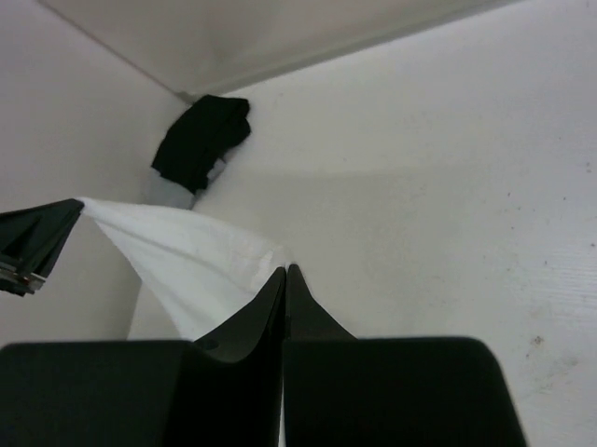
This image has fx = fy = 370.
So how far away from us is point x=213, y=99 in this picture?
77.2 cm or so.
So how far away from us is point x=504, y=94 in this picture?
45.3 cm or so.
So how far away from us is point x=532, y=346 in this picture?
36.5 cm or so.
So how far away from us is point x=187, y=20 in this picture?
65.8 cm or so.
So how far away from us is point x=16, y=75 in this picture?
65.4 cm or so.
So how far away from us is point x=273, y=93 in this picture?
71.1 cm or so.
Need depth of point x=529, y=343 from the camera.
I'd say 36.7 cm.
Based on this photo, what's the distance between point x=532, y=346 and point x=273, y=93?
approx 58.8 cm
